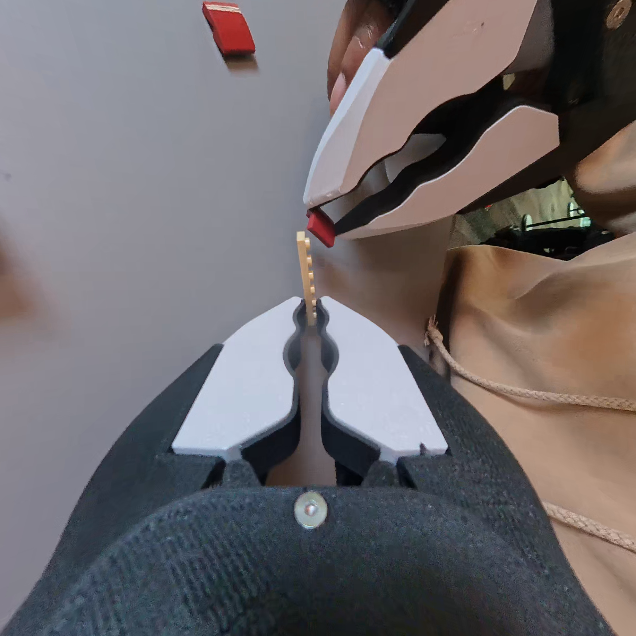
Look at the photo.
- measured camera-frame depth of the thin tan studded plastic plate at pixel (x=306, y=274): 12.6 centimeters.
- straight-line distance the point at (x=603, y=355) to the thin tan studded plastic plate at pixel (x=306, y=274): 19.1 centimeters.
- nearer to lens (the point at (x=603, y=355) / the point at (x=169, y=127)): The point at (x=169, y=127).
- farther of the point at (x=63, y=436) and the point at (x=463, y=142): The point at (x=463, y=142).
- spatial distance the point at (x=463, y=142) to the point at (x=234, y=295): 11.3 centimeters.
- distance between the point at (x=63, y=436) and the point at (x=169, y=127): 11.6 centimeters.
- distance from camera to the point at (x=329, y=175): 11.0 centimeters.
